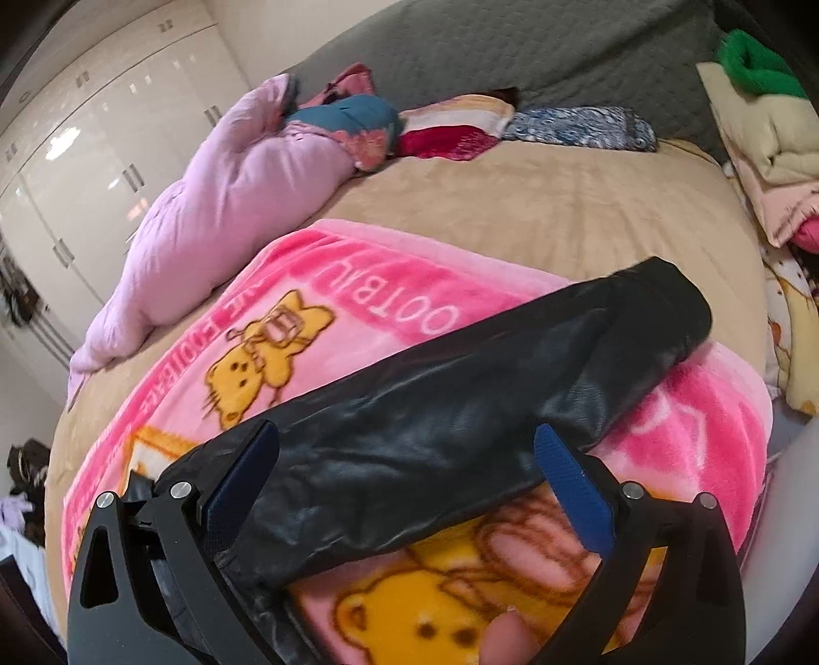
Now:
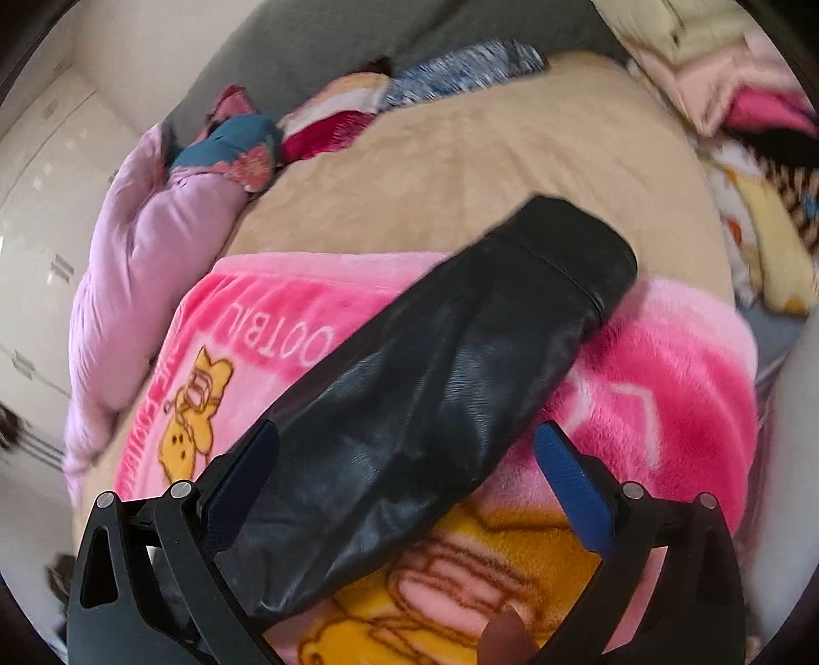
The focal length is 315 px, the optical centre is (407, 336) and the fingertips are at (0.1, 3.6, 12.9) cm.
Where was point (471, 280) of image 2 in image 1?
[608, 302]
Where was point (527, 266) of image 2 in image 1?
[647, 303]
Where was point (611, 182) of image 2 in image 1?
[697, 265]
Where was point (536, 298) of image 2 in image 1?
[651, 327]
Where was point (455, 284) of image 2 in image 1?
[593, 303]
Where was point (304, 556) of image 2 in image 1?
[404, 502]
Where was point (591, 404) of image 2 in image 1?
[666, 414]
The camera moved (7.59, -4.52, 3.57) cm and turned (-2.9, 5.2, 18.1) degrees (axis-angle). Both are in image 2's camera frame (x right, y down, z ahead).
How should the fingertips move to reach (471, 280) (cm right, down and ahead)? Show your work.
Match in image 1: (608, 302)
Lens distortion: too large to triangulate
Depth by eye: about 16.2 cm
Right of the camera: about 3.4 cm
Down from the camera: about -3.0 cm
Offset = (right, down, depth) - fingertips = (3.4, -3.0, 16.2) - (0.1, 3.6, 12.9) = (3.3, -6.6, 3.3) cm
Is that point where the fingertips would close? no
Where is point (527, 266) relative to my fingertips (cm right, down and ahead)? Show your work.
Match in image 1: (647, 303)
Lens distortion: too large to triangulate
Depth by eye: about 14.8 cm
Right of the camera: about 6.1 cm
Down from the camera: about -3.6 cm
Offset = (right, down, depth) - fingertips = (6.1, -3.6, 14.8) - (0.1, 3.6, 12.9) = (6.0, -7.2, 1.9) cm
Is that point where the fingertips would close? no
